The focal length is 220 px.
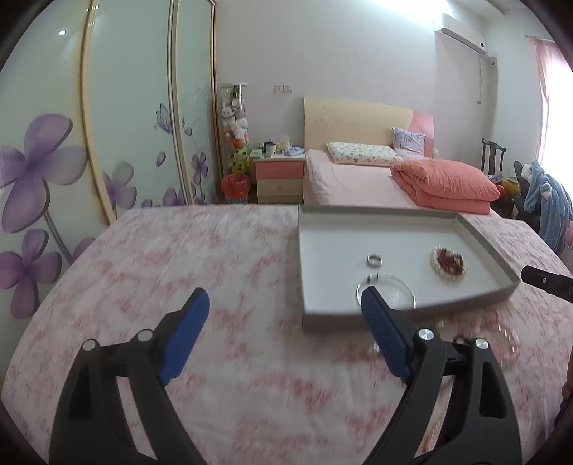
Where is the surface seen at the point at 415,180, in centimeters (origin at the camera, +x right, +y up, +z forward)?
(82.6, 33.5, 120.1)

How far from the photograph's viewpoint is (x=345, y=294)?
0.775 ft

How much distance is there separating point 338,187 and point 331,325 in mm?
1237

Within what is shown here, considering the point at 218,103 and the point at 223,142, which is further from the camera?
the point at 223,142

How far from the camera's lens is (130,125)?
2.571 ft

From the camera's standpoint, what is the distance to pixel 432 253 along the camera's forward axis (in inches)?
11.07

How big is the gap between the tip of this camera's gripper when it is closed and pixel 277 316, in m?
0.100

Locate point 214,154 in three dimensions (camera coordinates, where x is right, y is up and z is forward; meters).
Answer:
(-0.723, 0.799, 2.054)

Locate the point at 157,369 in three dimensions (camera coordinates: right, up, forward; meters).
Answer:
(-0.043, -0.046, 0.054)

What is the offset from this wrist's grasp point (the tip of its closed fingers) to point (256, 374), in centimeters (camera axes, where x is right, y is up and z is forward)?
(-2.5, -8.7, 3.0)

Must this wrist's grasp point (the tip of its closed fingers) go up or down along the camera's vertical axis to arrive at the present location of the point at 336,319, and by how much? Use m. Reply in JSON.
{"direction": "down", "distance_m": 0.041}

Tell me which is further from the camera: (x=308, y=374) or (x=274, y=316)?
(x=274, y=316)

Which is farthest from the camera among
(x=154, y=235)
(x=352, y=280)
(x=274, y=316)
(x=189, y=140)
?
(x=189, y=140)

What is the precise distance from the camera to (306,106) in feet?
6.174

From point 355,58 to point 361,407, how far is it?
2.525m

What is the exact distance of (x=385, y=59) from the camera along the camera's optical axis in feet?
5.230

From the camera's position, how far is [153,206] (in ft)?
3.571

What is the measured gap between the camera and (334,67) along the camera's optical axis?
1.705 m

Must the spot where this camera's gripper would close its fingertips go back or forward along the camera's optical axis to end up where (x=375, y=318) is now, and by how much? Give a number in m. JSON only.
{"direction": "back", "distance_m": 0.039}

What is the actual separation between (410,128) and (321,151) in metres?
1.063

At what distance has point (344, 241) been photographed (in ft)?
1.061

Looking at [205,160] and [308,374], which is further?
[205,160]

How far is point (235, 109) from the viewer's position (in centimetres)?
176.7

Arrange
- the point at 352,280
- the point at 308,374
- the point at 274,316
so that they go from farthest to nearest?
the point at 352,280 > the point at 274,316 > the point at 308,374

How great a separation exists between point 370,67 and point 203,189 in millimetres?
2075

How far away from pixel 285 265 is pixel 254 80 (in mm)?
2190

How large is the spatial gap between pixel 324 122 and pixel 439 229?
1.943 meters
